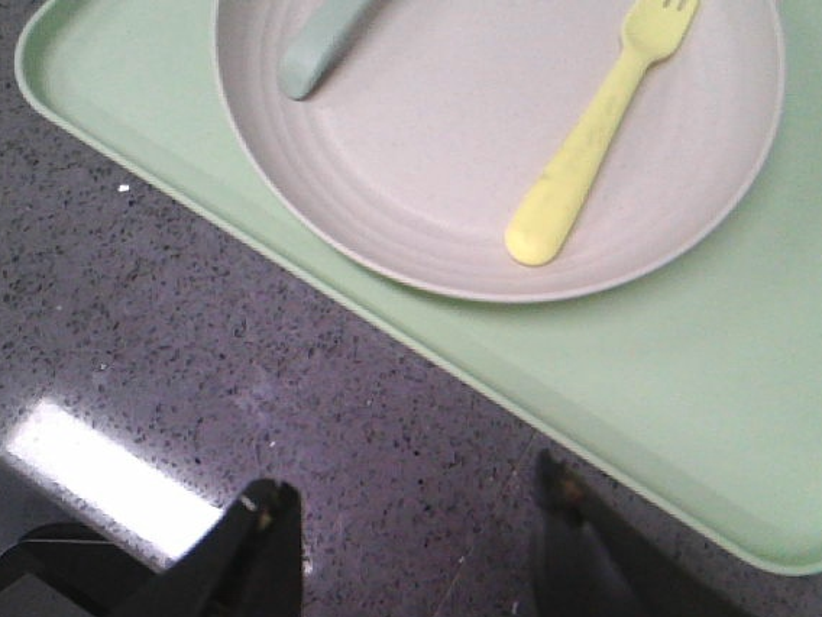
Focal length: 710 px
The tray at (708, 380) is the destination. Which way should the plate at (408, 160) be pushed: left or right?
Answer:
right
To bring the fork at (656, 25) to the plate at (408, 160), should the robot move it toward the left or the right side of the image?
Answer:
left
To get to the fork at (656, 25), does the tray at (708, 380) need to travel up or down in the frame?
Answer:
up
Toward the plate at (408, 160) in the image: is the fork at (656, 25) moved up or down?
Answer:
down
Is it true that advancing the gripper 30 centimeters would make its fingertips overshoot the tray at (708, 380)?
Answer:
yep
